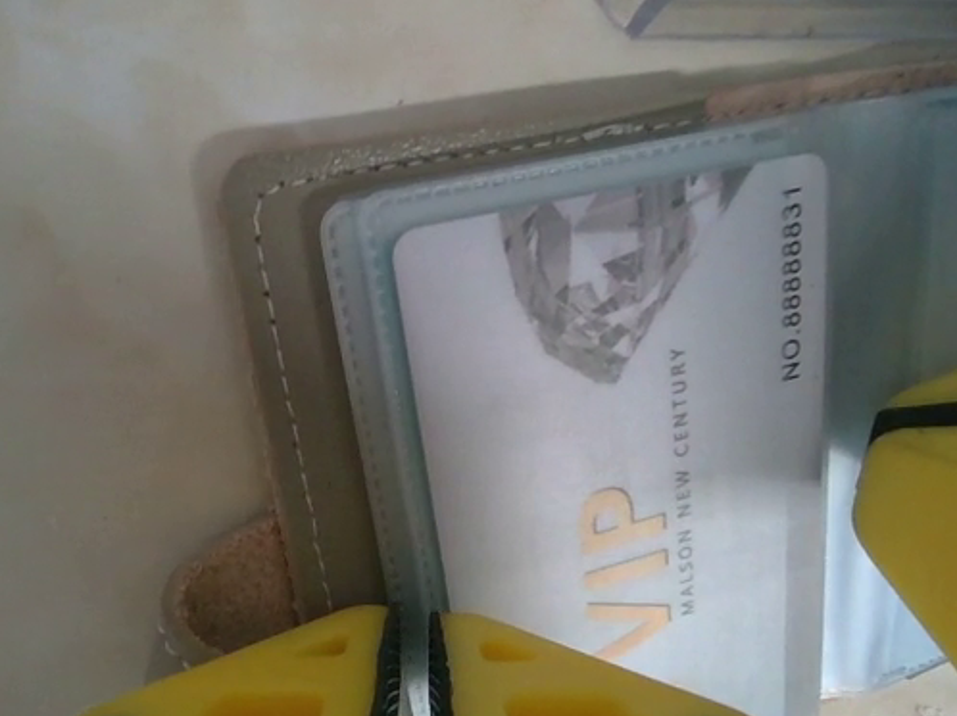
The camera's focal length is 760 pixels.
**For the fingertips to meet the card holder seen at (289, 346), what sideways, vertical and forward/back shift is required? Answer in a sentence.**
The card holder seen at (289, 346) is 15 mm left, 37 mm up and 10 mm forward.

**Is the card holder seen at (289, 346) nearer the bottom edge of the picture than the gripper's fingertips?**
No.

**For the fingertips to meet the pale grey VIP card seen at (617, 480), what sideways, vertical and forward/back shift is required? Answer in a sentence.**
The pale grey VIP card seen at (617, 480) is 25 mm right, 18 mm up and 11 mm forward.

